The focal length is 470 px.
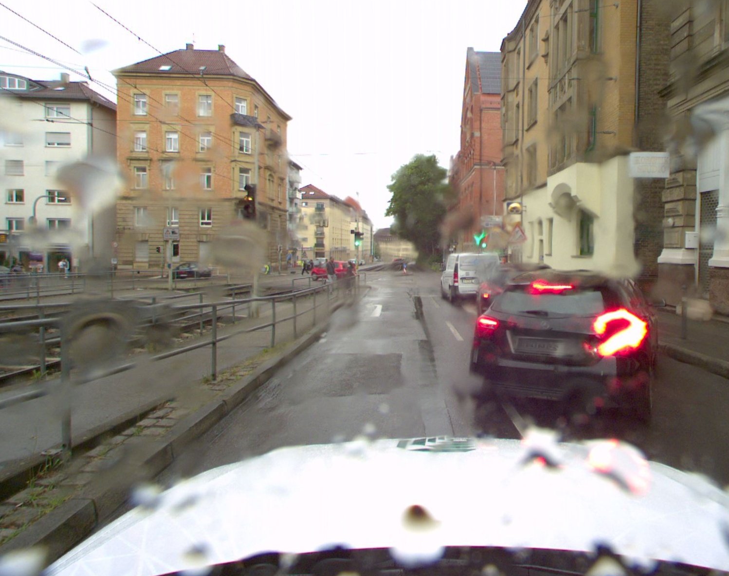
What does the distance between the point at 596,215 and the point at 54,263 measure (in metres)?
53.3

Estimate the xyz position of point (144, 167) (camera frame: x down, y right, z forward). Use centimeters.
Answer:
(-1176, -2113, 4915)

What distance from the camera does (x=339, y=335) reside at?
1002 centimetres

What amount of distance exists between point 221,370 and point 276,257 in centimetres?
5400

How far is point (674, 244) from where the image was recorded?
414 inches

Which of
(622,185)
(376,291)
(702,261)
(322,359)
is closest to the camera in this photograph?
(322,359)

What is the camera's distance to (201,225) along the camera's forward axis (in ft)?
162

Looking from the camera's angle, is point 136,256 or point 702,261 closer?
point 702,261

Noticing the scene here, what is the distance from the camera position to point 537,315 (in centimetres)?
435

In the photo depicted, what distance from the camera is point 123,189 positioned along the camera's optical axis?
162 feet

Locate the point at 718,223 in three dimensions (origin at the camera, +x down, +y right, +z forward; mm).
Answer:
(-1340, 7507, 9016)

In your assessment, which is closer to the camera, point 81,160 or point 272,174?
point 81,160

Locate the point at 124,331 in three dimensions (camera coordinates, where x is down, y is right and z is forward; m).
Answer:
(1.01, -5.71, 12.50)

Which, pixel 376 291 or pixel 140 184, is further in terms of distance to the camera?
pixel 140 184

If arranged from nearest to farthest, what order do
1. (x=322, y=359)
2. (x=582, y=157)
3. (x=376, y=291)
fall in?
1. (x=322, y=359)
2. (x=582, y=157)
3. (x=376, y=291)

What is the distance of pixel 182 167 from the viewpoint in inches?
1911

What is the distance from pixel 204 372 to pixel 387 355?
8.68 ft

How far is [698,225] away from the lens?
33.1 ft

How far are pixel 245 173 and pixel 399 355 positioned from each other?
149 ft

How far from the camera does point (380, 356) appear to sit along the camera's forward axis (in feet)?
25.0

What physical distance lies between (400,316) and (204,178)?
4085cm

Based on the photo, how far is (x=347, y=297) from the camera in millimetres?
20278

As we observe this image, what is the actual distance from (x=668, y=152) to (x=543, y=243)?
1208cm
